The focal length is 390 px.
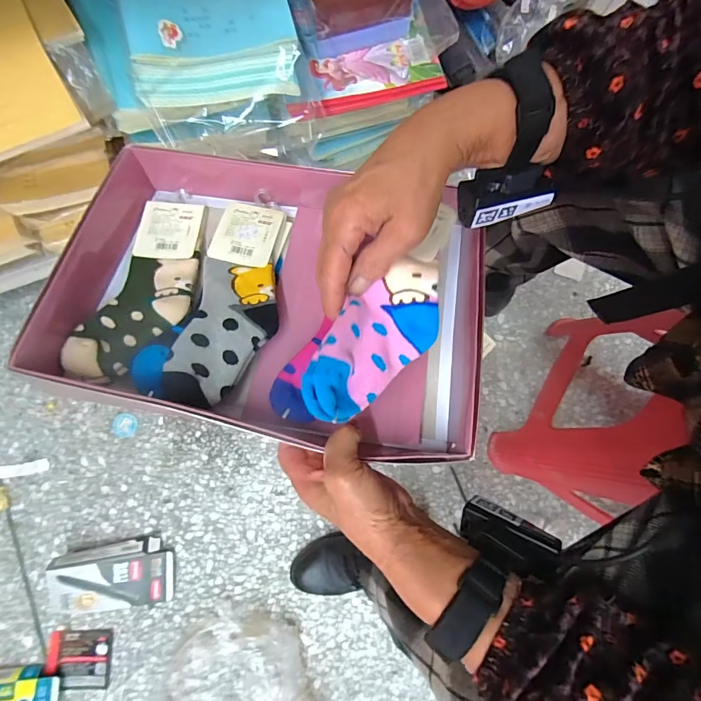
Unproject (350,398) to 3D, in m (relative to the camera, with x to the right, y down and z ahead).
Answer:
(0.000, 0.033, 0.272)

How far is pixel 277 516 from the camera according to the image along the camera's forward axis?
28.88 inches

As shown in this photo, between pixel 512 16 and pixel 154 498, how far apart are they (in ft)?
3.312

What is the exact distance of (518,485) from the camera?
2.462 feet

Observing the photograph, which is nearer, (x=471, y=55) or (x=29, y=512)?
(x=471, y=55)

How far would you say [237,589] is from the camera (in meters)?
0.709

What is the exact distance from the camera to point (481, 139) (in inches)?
9.88

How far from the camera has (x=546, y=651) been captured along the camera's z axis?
219 mm

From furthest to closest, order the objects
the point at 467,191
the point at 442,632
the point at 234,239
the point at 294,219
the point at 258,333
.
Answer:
the point at 294,219 > the point at 234,239 > the point at 258,333 > the point at 467,191 > the point at 442,632

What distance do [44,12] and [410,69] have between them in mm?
400

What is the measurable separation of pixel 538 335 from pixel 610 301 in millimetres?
426

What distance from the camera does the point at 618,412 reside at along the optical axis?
2.573 ft

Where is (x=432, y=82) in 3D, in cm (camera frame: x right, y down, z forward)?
(10.7, -35.0, 50.4)

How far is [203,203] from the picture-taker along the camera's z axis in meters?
0.443

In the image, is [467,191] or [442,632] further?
[467,191]

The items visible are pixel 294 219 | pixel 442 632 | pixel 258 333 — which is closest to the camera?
pixel 442 632

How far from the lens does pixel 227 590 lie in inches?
27.84

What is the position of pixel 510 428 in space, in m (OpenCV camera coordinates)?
(0.319, 0.154, 0.776)

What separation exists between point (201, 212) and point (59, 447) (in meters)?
0.591

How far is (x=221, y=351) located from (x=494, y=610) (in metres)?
0.275

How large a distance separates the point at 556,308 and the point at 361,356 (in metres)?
0.688

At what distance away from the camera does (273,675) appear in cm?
67.2
